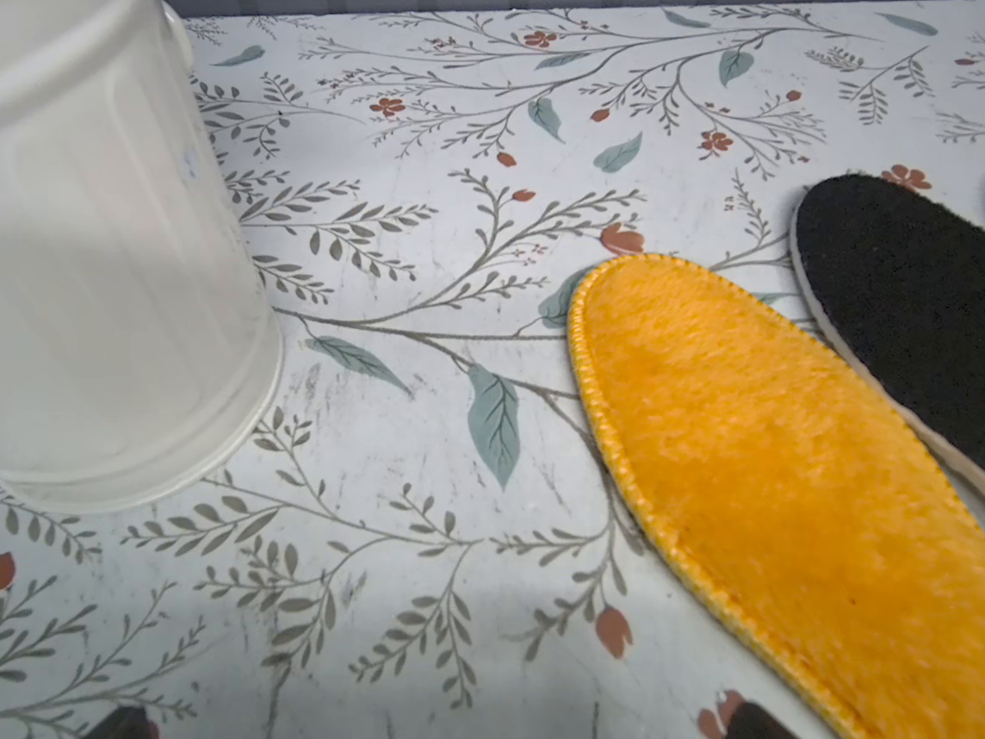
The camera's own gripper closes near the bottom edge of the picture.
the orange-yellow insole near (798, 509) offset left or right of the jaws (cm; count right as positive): 9
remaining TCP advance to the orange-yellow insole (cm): 6
